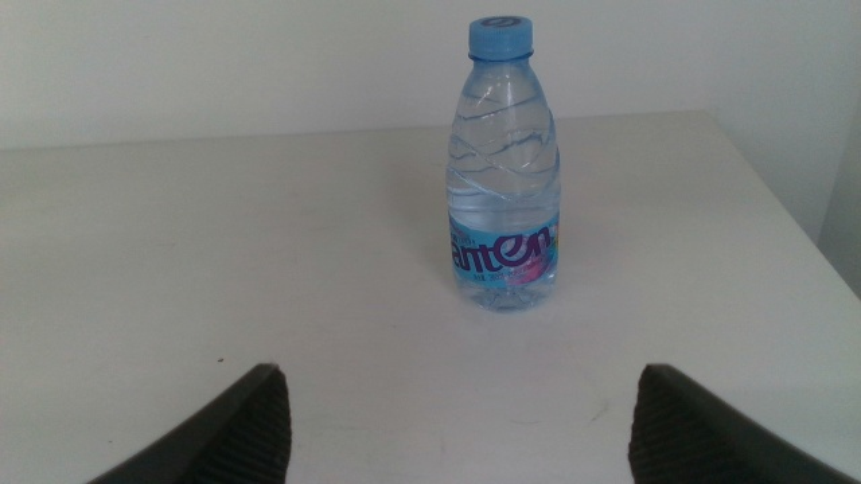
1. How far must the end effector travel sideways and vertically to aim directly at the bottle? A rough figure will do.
Right: 3 cm / up: 1 cm
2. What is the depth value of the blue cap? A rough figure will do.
About 28 cm
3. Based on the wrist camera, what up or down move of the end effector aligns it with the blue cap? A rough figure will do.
Up: 6 cm
